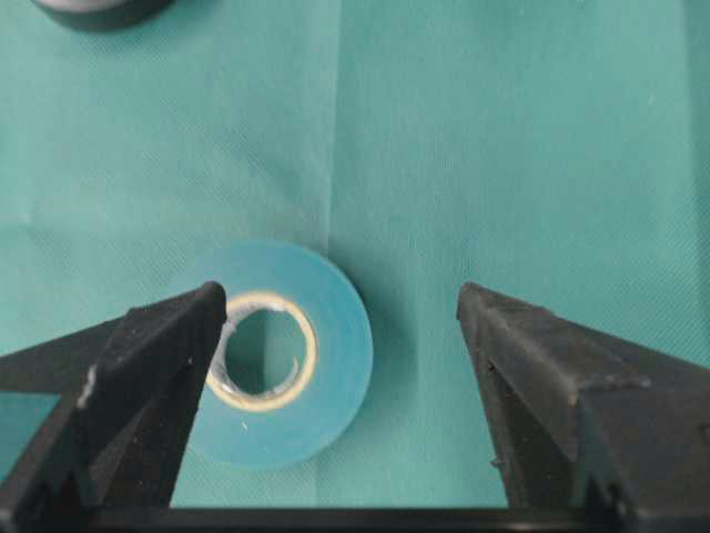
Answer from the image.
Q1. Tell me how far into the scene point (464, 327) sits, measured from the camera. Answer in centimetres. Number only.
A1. 15.0

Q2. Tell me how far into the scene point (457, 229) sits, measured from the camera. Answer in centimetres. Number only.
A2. 24.3

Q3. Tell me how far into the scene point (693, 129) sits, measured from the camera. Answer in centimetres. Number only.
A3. 24.1

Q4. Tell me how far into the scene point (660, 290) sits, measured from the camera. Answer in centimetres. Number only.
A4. 23.3

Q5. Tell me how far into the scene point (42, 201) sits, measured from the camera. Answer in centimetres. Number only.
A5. 25.9

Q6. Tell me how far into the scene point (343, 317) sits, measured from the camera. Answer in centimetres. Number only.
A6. 22.6

